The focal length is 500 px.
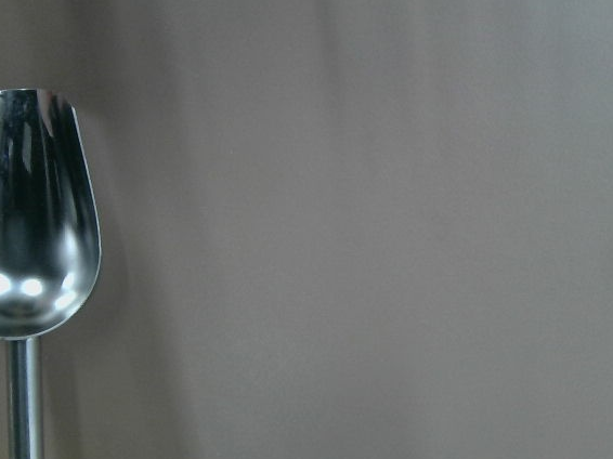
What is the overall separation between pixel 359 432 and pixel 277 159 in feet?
0.669

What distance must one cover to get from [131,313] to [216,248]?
71 millimetres

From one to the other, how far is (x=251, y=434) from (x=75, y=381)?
12.5cm

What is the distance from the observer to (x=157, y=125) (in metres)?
0.313

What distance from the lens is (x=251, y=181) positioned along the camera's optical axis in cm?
32.4

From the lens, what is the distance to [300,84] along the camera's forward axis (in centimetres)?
31.7

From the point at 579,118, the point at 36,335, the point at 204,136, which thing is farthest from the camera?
the point at 579,118

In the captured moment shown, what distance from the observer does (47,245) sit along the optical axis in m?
0.280

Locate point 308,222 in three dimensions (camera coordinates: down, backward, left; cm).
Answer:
(-0.5, -33.3, -0.1)

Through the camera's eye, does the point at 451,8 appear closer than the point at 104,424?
Yes

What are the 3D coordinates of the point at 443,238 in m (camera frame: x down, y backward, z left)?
(0.006, -0.344, -0.094)

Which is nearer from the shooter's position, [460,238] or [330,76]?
[330,76]

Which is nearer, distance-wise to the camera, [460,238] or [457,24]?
[457,24]

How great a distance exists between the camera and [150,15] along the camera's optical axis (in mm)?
301

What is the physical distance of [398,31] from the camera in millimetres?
318

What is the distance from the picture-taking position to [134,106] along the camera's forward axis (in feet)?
1.015

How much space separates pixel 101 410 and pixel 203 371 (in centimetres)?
7.4

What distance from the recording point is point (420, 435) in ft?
1.206

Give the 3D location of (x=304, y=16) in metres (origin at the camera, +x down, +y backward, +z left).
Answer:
(-0.132, -0.310, 0.001)

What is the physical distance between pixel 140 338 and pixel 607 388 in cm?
34.3

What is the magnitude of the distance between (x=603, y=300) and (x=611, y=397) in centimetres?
7.9

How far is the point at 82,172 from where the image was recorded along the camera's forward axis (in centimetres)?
29.4

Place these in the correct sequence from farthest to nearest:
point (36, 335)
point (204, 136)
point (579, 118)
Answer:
point (579, 118), point (204, 136), point (36, 335)
